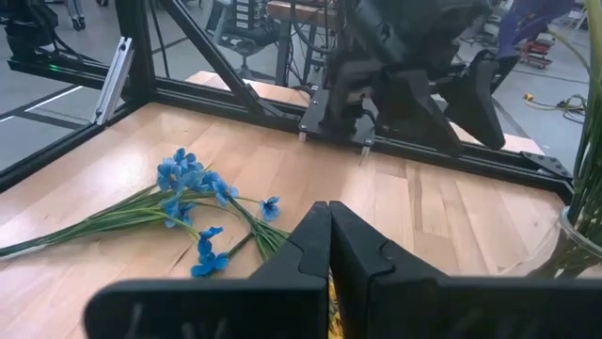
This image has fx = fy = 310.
Operator: The spot at pixel (555, 100) and the spot at pixel (153, 247): which of them is farther from the lens?
Robot: the spot at pixel (555, 100)
Operator: In terms of distance from the camera, by what margin does the spot at pixel (422, 209) exceed the spot at pixel (21, 288)? Answer in centimeters.
Robot: around 14.8 centimetres
Operator: What's the depth to the spot at pixel (229, 201)? Answer in centimeters.
Robot: around 36.5 centimetres
Operator: Tell me the distance between the camera and the spot at pixel (424, 268). Answer in centimeters.
Robot: around 6.2 centimetres
